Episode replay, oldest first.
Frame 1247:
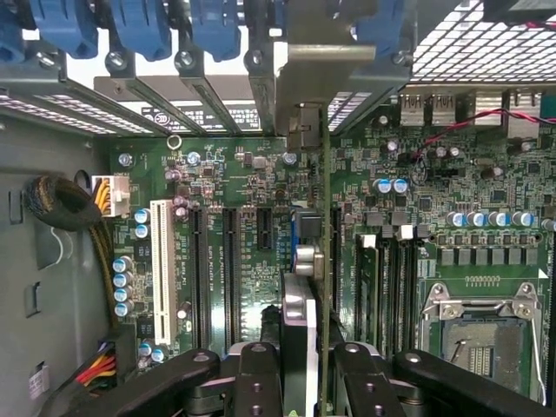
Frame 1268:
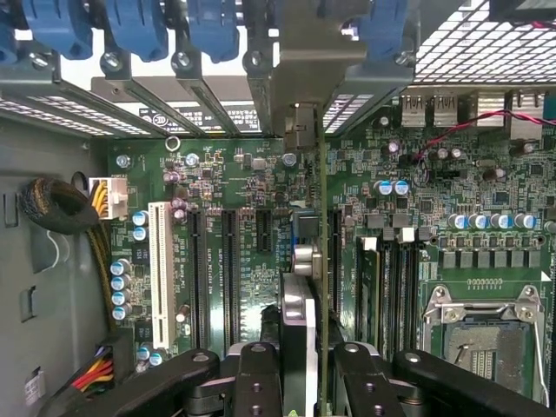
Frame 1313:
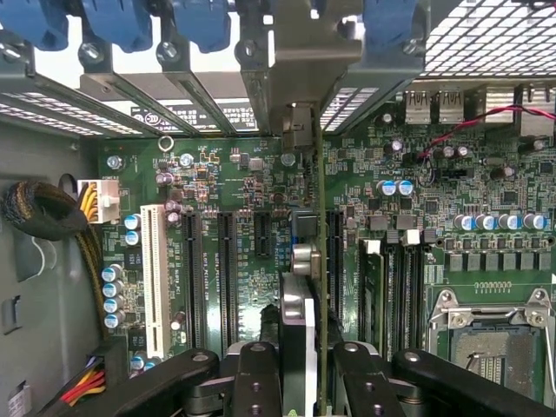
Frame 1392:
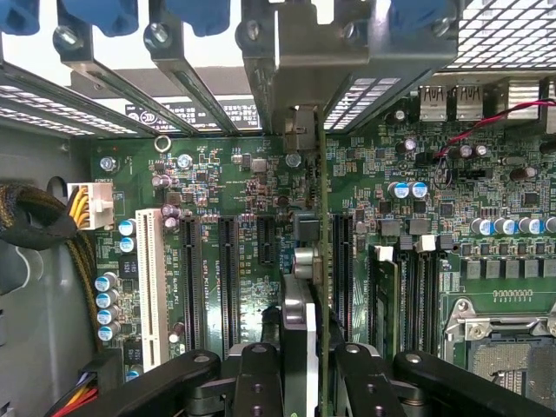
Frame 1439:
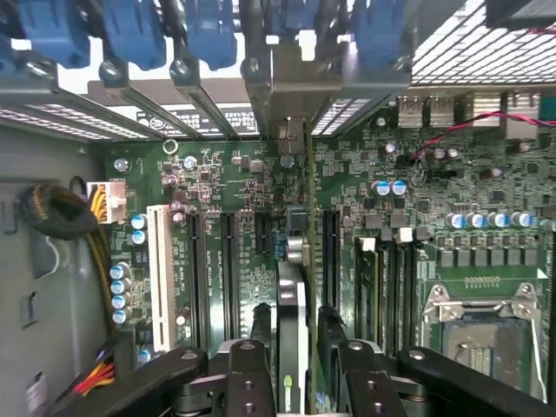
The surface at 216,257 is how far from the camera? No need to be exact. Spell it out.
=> twenty-one centimetres
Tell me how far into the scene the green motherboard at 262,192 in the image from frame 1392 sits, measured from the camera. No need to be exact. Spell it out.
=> eighteen centimetres
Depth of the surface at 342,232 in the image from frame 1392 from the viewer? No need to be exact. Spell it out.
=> eighteen centimetres
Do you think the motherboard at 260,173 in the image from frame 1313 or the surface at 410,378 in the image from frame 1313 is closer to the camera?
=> the surface at 410,378 in the image from frame 1313
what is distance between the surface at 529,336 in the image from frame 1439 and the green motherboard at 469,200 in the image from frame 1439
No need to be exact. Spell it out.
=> ten centimetres
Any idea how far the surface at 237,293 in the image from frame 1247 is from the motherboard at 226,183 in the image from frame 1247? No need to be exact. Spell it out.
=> seven centimetres
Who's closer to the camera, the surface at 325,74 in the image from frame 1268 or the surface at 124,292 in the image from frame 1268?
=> the surface at 325,74 in the image from frame 1268
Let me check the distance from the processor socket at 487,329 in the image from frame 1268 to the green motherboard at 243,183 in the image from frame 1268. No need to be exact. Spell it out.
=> eighteen centimetres
